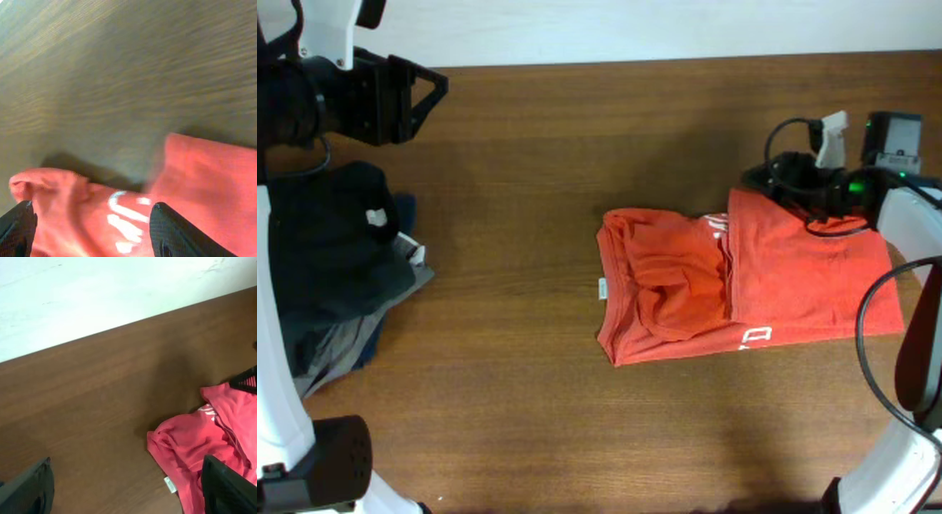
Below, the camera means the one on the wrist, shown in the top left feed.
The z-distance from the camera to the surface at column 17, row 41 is 35.1 centimetres.
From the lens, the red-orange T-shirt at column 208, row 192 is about 14.0 centimetres away.
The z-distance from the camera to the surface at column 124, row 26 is 20.8 centimetres.
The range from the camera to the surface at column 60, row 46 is 27.1 centimetres.
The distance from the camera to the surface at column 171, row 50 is 17.9 centimetres.
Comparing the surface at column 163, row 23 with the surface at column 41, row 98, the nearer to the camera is the surface at column 163, row 23.
